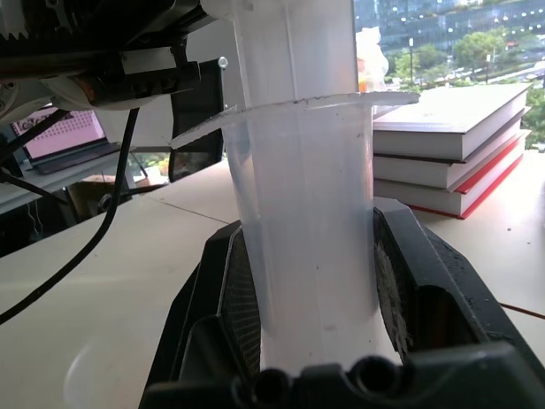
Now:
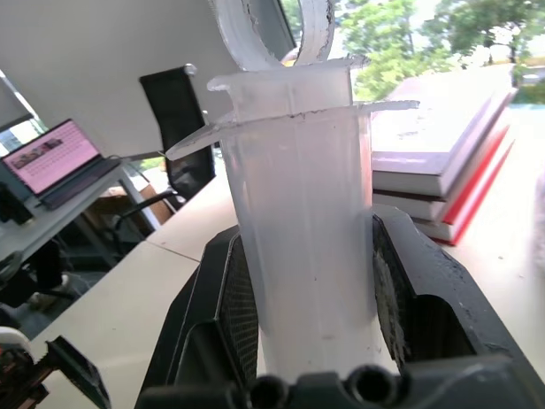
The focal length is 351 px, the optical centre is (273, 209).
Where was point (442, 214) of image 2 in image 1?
[456, 186]
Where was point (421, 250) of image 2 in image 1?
on the gripper
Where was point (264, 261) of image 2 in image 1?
moved
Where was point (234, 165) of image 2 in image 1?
moved
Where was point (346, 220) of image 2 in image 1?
moved
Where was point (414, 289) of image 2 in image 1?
on the gripper
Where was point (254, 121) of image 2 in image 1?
moved
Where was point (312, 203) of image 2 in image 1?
moved
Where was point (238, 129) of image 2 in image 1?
moved
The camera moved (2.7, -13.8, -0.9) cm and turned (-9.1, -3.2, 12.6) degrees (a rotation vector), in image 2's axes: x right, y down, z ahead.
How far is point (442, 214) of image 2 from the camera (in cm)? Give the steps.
Same point in image 1: (456, 186)
Lens distortion: small
Without the rotation = (456, 186) rotated by (9.1, 3.2, -12.6) degrees = (472, 83)
Parallax in y = 83 - 214 = -131 px
Pixels from centre = 83 - 209 = -126 px
Depth = (focal length × move down - pixels from centre × move ahead) / parallax = (351 × (-13.8) - (-126) × (-0.9)) / (-131) = (-4843.8 - 113.4) / (-131) = -4957.2 / (-131) = 37.8 cm
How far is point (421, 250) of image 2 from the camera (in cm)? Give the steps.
Same point in image 1: it moves with the camera, so can't triangulate
Depth ≈ 6.9 cm
